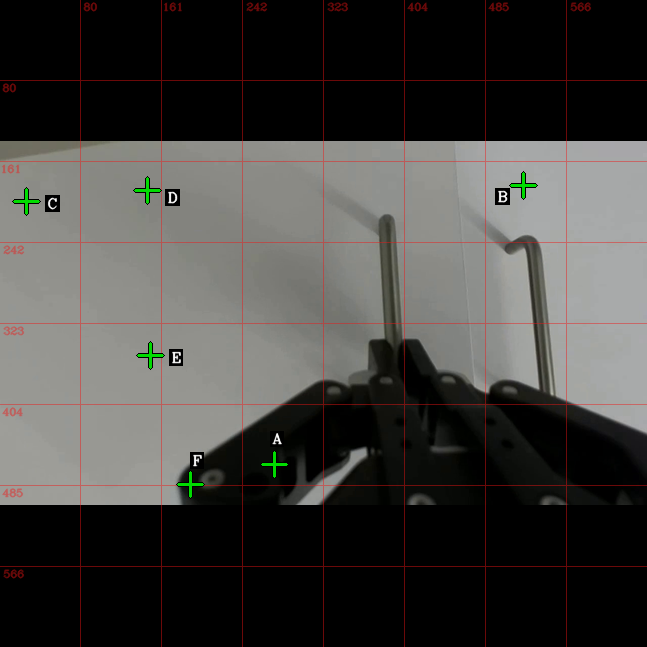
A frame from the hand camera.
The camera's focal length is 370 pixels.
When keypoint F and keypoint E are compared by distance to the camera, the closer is keypoint F.
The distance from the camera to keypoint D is 21.3 centimeters.
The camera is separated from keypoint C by 21.5 centimeters.
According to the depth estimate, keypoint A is 9.0 centimeters from the camera.
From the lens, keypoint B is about 25.1 centimeters away.
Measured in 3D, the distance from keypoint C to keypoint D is 7.1 centimeters.
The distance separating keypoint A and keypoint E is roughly 15.6 centimeters.
